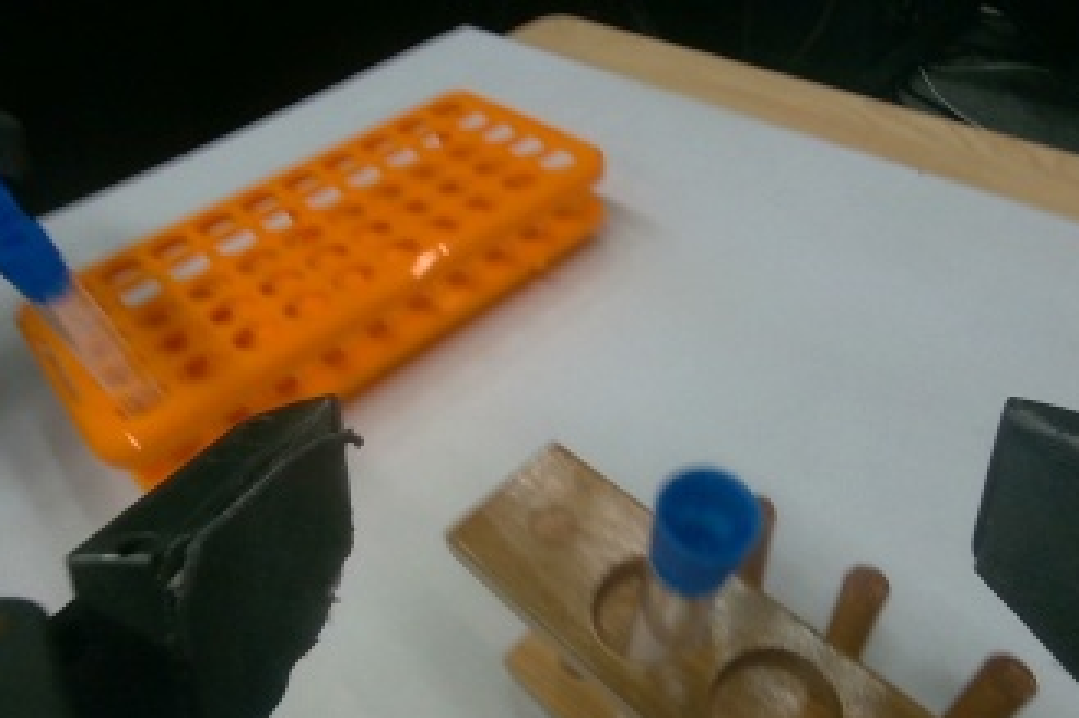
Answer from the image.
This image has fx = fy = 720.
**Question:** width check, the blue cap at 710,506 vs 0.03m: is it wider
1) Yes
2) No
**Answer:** 2) No

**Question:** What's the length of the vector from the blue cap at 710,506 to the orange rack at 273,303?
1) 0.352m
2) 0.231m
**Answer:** 2) 0.231m

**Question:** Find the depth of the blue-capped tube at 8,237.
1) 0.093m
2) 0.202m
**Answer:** 2) 0.202m

